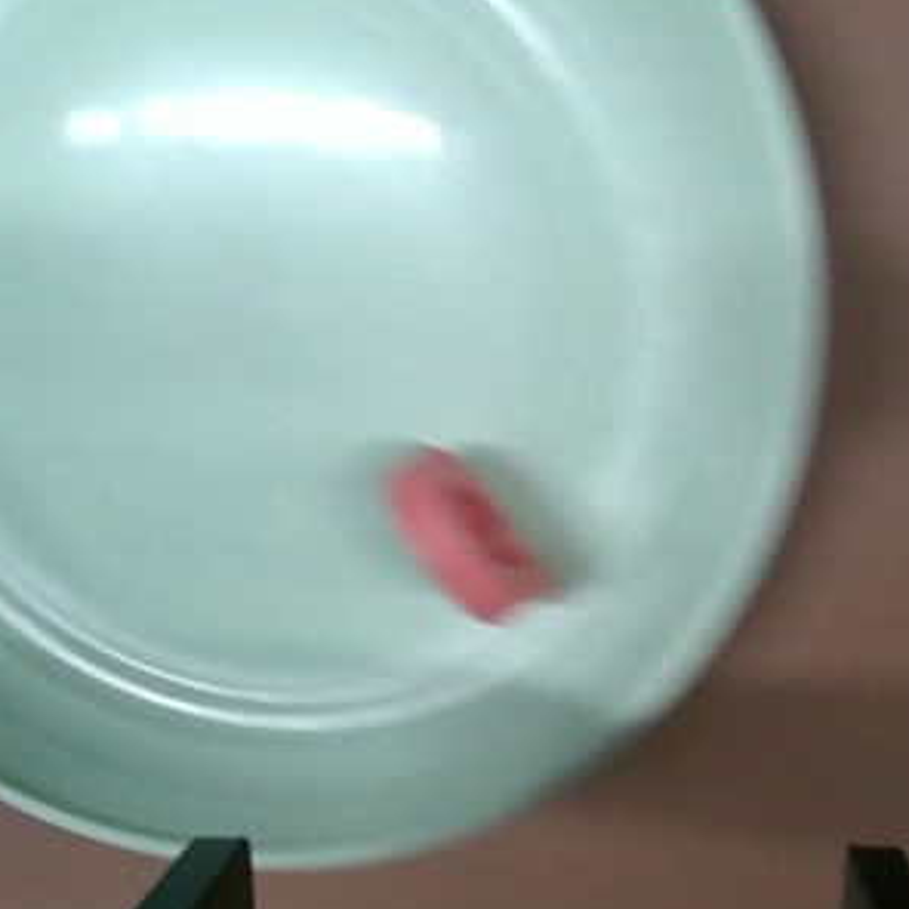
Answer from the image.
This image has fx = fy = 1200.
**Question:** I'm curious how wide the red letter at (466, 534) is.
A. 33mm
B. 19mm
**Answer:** B

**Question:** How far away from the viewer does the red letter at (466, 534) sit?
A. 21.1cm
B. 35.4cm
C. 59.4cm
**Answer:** A

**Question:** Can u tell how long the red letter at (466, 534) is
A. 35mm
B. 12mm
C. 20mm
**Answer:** A

